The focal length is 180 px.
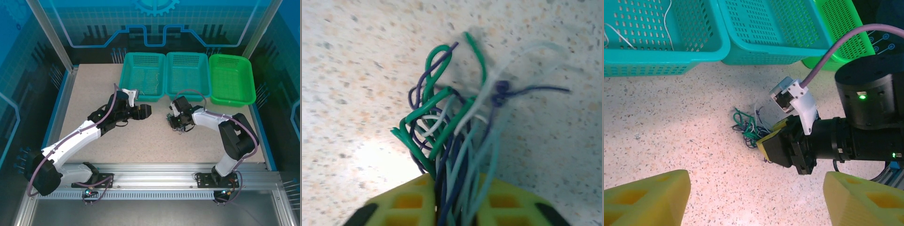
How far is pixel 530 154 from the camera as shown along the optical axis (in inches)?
4.00

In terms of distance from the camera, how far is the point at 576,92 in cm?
9.5

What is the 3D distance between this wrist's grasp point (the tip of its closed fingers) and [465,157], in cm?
2.5

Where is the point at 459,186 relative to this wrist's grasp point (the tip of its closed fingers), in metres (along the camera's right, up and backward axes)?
(0.001, 0.007, 0.023)

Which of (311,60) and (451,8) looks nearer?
(451,8)

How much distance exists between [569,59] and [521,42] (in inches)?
1.03

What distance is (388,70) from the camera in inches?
4.48

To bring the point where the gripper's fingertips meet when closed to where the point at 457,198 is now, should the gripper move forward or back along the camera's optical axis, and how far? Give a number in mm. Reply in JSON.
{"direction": "back", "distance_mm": 22}

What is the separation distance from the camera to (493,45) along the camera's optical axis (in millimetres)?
101

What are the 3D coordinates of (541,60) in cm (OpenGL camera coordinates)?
(4.7, 2.9, -9.7)

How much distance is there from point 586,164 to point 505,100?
2.16 inches

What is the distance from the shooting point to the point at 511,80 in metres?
0.101

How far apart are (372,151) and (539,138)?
0.103 m

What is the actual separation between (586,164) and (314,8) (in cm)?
19.0

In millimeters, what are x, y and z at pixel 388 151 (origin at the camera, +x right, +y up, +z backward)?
(-41, -23, -118)

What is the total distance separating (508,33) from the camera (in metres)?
0.099

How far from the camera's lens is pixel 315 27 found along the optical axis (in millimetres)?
121

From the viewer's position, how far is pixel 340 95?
122mm

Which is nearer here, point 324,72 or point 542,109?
point 542,109

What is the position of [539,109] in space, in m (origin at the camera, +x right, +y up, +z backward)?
(0.047, 0.003, -0.099)

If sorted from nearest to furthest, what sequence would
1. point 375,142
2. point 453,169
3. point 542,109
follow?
point 453,169 < point 542,109 < point 375,142

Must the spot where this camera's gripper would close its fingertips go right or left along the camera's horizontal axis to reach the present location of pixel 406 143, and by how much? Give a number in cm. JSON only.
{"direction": "left", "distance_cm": 2.2}

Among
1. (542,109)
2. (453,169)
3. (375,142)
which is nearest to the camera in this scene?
(453,169)

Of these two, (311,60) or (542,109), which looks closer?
(542,109)

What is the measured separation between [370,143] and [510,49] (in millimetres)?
103

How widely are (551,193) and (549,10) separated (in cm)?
9.8

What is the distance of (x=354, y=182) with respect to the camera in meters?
0.124
